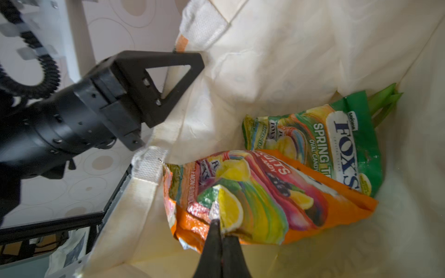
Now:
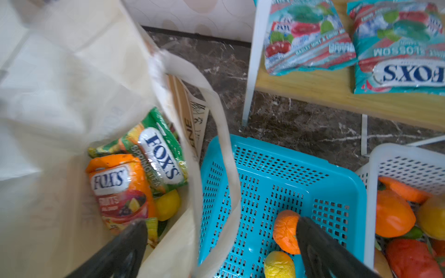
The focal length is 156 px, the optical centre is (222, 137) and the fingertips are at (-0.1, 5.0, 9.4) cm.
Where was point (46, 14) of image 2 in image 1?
out of view
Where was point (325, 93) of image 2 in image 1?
out of view
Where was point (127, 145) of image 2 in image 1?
[307, 122]
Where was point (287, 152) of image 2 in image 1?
out of view
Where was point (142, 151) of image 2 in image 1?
[326, 134]
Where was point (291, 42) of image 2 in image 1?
out of view
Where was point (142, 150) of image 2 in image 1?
[327, 132]
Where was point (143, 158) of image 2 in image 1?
[324, 143]
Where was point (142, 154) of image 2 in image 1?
[325, 137]
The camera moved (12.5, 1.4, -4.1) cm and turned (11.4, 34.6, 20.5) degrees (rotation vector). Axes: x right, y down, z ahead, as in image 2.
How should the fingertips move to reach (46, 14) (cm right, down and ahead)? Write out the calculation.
Match in image 1: out of view, so can't triangulate
Depth ≈ 12.1 cm
Right of the camera ≈ -13.7 cm
Down from the camera ≈ -9.0 cm
Offset = (right, down, depth) - fingertips = (-13.7, -9.0, 12.1) - (-0.1, 5.0, 9.4) = (-13.6, -14.0, 2.7) cm
Would closing now pinch that exact spot? no
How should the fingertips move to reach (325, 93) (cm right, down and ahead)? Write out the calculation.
Match in image 1: out of view, so can't triangulate
Depth ≈ 22.7 cm
Right of the camera ≈ 15.1 cm
Down from the camera ≈ -6.1 cm
Offset = (right, down, depth) - fingertips = (15.1, -6.1, 22.7) - (-0.1, 5.0, 9.4) = (15.2, -11.1, 13.3) cm
Would closing now pinch that exact spot? no
